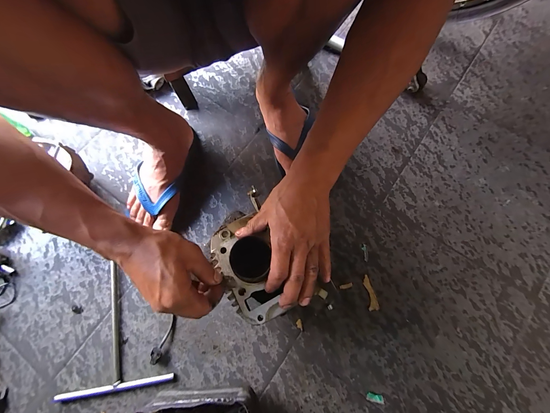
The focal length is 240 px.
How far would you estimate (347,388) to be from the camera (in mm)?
387

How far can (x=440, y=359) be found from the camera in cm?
39.2

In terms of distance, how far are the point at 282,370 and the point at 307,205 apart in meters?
0.294

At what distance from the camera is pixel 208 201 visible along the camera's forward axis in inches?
19.12

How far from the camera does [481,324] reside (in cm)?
40.5

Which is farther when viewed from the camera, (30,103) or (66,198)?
(66,198)

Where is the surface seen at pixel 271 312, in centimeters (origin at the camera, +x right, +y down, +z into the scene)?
(-0.5, 14.0, 31.8)

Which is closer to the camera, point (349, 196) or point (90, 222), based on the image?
point (90, 222)

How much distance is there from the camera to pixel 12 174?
0.216 m

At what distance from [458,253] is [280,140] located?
0.391 meters

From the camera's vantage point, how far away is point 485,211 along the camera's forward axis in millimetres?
454

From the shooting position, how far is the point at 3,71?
0.169 meters

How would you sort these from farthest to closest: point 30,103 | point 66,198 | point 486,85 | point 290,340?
point 486,85 → point 290,340 → point 66,198 → point 30,103

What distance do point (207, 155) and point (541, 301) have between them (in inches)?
26.28

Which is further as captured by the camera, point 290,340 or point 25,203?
point 290,340

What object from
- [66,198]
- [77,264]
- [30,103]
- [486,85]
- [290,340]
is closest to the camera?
[30,103]

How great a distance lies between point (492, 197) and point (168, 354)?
0.662 m

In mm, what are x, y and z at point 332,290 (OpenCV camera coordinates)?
(85, 123, 352)

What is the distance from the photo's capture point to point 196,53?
39.1cm

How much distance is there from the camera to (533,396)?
0.373 meters

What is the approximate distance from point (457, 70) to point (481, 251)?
16.00 inches

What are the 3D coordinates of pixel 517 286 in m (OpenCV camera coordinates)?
(0.421, 0.139, 0.418)

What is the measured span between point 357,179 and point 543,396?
443mm
